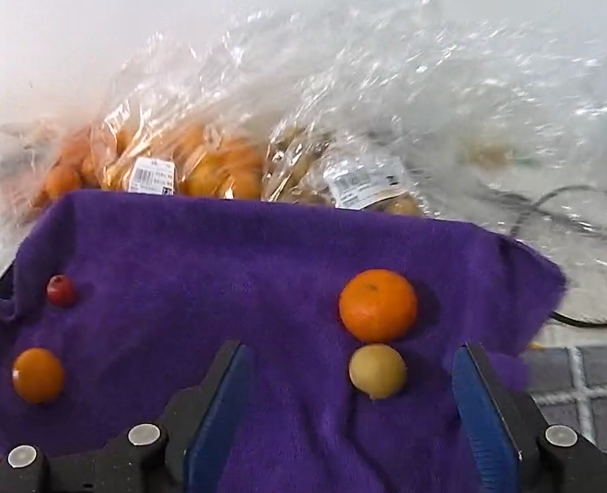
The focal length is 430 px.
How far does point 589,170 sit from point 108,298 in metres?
0.364

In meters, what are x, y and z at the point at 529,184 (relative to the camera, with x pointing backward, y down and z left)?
(-0.289, -0.046, -0.167)

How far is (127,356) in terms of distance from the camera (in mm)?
244

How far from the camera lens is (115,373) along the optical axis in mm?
236

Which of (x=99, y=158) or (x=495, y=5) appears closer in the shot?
(x=495, y=5)

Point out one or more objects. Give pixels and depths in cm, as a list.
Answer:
- yellow fruit (378, 370): 19.4 cm
- small red fruit (61, 289): 27.5 cm
- small orange (37, 375): 21.4 cm
- bigger orange (378, 304): 21.6 cm
- purple towel (217, 267): 28.9 cm

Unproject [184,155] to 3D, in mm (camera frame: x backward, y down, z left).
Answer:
(-342, -73, 99)

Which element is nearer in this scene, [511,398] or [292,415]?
[511,398]

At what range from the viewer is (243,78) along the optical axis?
0.340 m

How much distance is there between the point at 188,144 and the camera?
1.144ft

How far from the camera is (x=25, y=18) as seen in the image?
376 mm

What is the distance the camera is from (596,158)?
269 millimetres

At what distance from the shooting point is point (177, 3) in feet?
1.139

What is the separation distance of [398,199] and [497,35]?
13.6 centimetres

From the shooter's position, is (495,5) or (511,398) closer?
(511,398)

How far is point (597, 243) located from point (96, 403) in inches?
13.44

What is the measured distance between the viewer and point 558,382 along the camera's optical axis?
0.192 meters

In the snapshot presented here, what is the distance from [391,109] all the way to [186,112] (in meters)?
0.176
